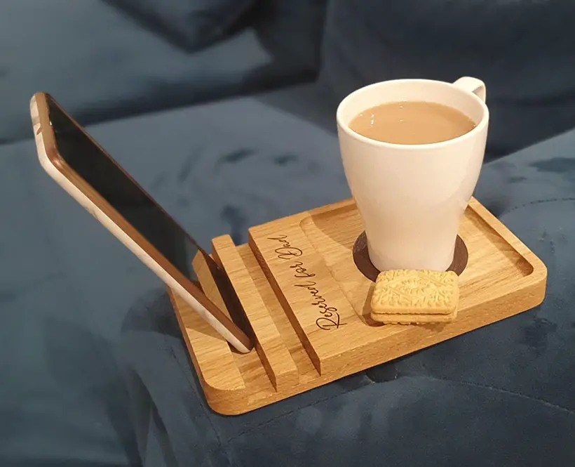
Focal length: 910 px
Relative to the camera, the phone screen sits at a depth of 63.5 centimetres.
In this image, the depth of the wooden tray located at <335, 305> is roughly 59.7 centimetres.
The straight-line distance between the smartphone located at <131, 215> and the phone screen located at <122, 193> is 2.1 centimetres.
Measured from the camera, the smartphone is 62.4 centimetres away.
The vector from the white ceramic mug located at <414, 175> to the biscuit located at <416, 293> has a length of 7.7 centimetres.
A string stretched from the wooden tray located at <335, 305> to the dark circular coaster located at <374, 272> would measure 4.5 centimetres.
